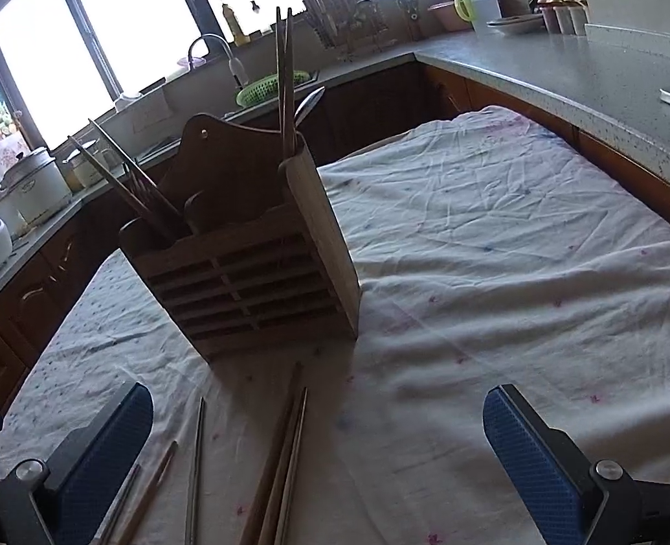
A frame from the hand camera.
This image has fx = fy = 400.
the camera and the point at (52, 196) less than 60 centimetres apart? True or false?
false
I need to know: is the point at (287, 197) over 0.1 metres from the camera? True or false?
true
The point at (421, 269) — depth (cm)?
Its depth is about 32.8 centimetres.
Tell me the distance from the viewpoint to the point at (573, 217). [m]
It's roughly 0.305 metres from the lens.
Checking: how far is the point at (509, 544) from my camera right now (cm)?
Its depth is about 13.9 centimetres.
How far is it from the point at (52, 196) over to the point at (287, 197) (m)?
Straight line: 1.665 metres.
